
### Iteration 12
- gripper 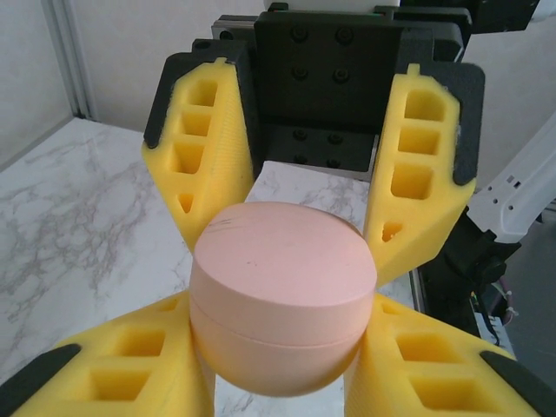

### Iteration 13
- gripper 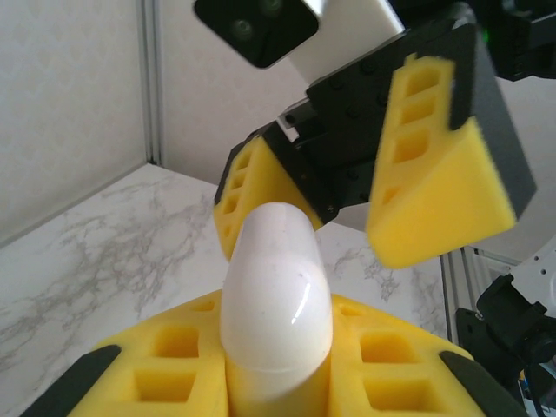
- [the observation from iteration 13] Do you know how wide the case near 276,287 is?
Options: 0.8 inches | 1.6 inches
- 0.8 inches
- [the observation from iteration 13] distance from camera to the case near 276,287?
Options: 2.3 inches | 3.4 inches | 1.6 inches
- 2.3 inches
